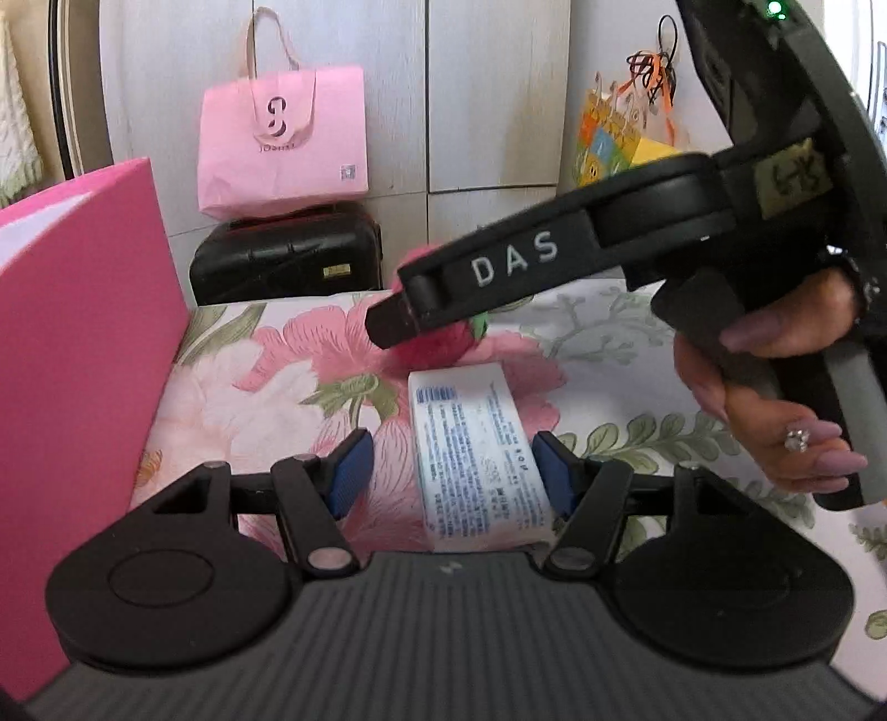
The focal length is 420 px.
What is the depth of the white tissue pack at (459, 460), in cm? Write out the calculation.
True size: about 4.0 cm
Edge pixels: (418, 466), (530, 450)
Size in pixels = sqrt((530 - 418)^2 + (466 - 450)^2) = 113 px
Depth = focal length * true size / size in pixels = 420 * 4.0 / 113 = 14.9 cm
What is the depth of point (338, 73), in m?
0.615
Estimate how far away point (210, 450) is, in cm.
15.6
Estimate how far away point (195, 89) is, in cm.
59.0
